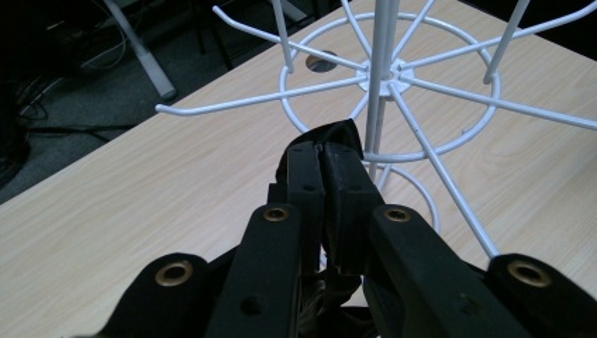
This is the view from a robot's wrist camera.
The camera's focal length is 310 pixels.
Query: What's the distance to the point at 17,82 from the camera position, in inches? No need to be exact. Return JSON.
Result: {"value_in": 60}
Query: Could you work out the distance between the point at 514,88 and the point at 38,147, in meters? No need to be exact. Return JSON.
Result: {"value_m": 1.72}
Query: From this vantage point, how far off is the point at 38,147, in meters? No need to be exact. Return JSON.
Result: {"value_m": 1.34}
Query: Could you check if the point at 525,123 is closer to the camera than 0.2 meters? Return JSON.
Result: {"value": false}
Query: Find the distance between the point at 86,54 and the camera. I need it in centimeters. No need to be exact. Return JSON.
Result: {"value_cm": 164}
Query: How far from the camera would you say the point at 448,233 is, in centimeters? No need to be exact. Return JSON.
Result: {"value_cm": 30}
